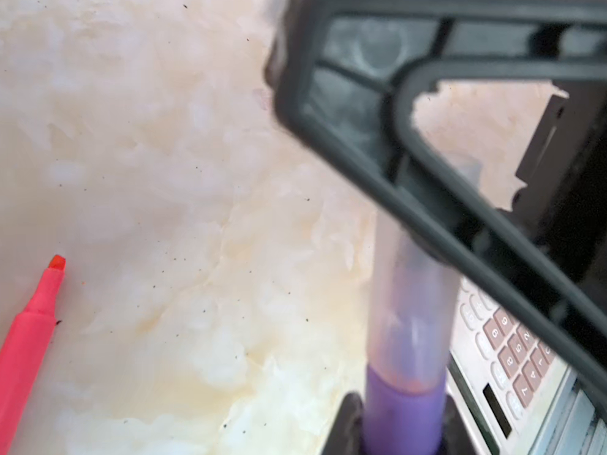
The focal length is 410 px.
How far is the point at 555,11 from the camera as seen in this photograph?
0.040m

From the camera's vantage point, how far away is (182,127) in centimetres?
27.6

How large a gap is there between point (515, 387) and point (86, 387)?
0.848ft

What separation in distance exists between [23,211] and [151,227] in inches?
2.16

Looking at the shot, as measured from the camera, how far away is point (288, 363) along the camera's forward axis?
25.8 cm

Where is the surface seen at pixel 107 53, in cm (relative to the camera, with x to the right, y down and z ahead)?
(-11.5, -10.0, 27.3)

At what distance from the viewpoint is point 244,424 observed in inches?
9.51

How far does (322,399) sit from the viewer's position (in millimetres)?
259

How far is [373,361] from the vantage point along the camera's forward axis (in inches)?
2.83

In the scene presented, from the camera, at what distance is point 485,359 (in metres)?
0.280

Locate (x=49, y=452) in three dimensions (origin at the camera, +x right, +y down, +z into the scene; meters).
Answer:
(-0.103, 0.088, 0.214)

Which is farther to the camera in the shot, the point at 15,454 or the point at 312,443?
the point at 312,443

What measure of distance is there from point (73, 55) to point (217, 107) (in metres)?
0.081

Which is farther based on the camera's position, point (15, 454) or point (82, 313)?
point (82, 313)

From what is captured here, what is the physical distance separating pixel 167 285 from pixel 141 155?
73mm

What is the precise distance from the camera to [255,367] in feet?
0.824
